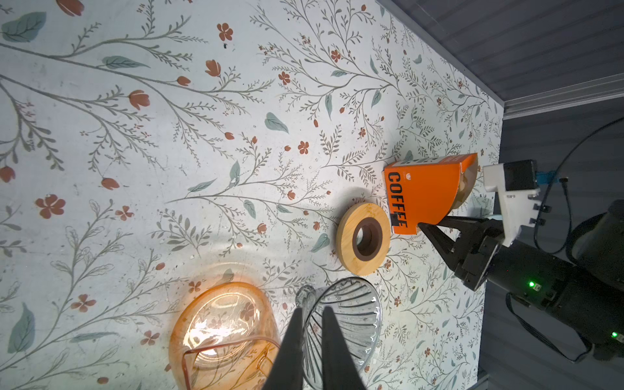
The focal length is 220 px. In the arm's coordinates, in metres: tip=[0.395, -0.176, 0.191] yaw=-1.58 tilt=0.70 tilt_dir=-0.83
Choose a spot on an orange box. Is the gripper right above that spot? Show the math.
Orange box: at (430, 186)
Spot straight below the gripper: (227, 243)
Error right in the picture ≈ 0.258 m
Error up in the picture ≈ 0.060 m
Picture right, in the arm's axes = (cos(yaw), sin(yaw)) = (cos(-1.58), sin(-1.58)) = (-0.009, -1.000)
Picture up, in the arm's axes = (-sin(yaw), cos(yaw)) = (1.000, -0.009)
Move = error right × picture right + error up × picture up = 0.258 × (-0.009, -1.000) + 0.060 × (1.000, -0.009) = (0.058, -0.259) m
Goal = tip + move = (0.395, -0.176) + (0.058, -0.259) = (0.453, -0.435) m
Length of the move = √(0.058² + (-0.259)²) = 0.265 m
Lined up (within 0.02 m)? 0.265 ≥ 0.02, so no
